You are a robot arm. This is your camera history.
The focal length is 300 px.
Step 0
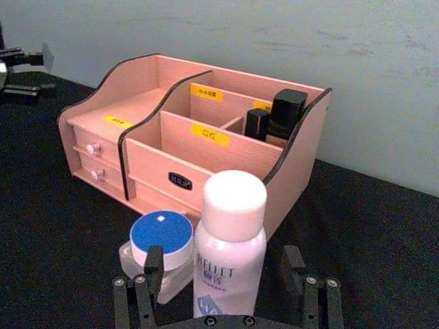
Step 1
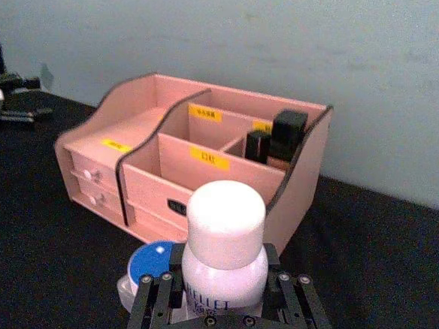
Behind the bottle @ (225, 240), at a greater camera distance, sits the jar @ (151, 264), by thirteen centimetres.
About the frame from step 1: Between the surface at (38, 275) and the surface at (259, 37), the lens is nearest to the surface at (38, 275).
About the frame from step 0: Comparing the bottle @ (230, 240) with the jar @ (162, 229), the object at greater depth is the jar.
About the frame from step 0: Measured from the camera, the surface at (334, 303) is thirteen centimetres away.
